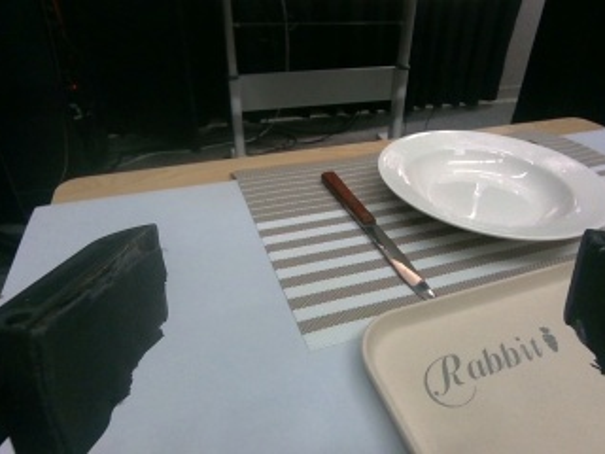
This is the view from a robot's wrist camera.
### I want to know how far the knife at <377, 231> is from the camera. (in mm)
355 millimeters or so.

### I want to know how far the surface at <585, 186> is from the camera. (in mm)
369 millimeters or so.

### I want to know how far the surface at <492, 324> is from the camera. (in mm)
267 millimeters or so.

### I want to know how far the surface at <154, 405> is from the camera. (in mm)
228 millimeters or so.

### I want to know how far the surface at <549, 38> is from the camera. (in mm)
1297 millimeters or so.

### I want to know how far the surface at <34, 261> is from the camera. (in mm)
332 millimeters or so.

